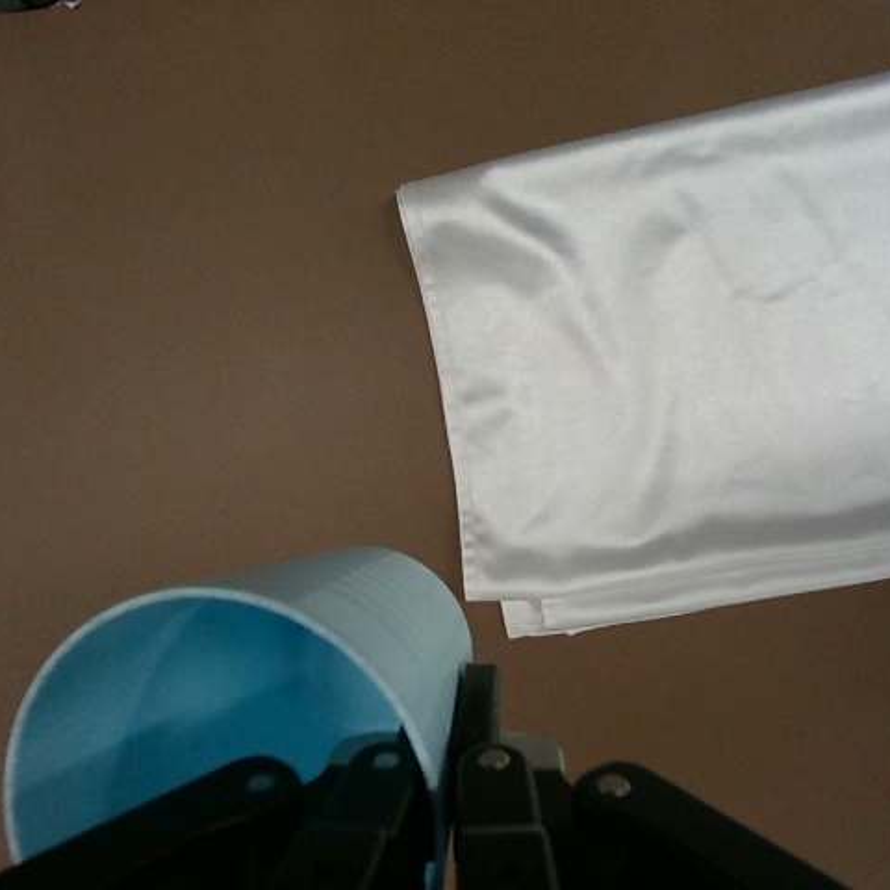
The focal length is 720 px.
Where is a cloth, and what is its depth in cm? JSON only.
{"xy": [762, 351], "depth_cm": 52.2}
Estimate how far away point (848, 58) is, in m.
0.506
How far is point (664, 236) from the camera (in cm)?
52.0
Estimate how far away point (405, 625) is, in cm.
13.8
